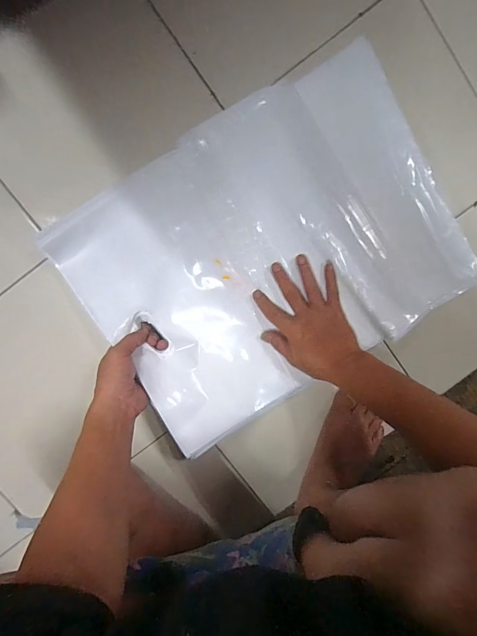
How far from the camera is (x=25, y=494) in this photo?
52.4 cm

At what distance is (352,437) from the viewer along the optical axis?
49.2cm

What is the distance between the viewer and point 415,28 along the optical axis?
0.486 metres

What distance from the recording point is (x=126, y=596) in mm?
279

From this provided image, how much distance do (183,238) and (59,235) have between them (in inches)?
6.07

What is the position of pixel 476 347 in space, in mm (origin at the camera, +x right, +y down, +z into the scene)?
(365, 46, 515)

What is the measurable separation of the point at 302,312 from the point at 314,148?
20.9cm

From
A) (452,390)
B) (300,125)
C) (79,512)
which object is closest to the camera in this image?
(79,512)

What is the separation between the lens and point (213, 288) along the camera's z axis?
49.6cm

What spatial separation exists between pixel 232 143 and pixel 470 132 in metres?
0.341

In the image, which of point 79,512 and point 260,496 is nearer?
point 79,512

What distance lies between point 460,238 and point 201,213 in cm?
36.3

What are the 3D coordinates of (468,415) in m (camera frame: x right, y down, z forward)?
(0.235, 0.100, 0.338)

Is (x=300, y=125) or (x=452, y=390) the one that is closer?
(x=300, y=125)

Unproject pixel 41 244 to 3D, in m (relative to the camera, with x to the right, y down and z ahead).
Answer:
(-0.246, -0.090, 0.457)

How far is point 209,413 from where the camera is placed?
482mm

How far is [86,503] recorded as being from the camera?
324 millimetres

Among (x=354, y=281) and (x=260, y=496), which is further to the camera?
(x=260, y=496)

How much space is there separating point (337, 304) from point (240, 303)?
0.436 ft

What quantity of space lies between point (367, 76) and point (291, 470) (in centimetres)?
55.5

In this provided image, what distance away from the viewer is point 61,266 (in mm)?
470

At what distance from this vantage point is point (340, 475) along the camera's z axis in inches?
18.45

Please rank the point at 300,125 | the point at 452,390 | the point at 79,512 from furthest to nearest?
the point at 452,390, the point at 300,125, the point at 79,512
